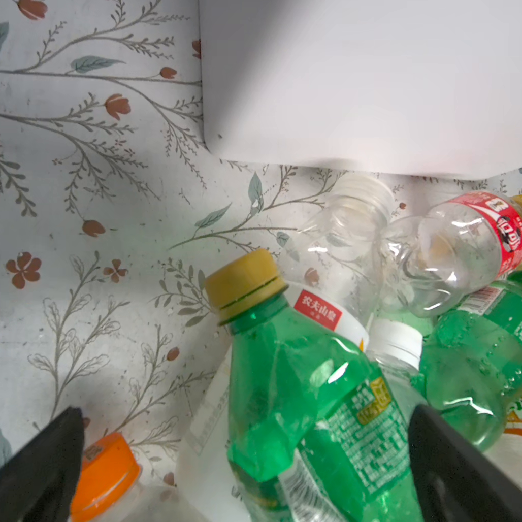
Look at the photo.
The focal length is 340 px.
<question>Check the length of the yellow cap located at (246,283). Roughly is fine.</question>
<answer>Estimated 3 centimetres.</answer>
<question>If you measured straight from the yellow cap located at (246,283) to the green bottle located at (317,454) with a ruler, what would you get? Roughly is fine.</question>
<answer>Roughly 6 centimetres in a straight line.</answer>
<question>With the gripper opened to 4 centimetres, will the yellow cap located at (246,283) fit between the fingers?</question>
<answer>yes</answer>
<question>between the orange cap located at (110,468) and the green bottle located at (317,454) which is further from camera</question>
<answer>Farther: the orange cap</answer>
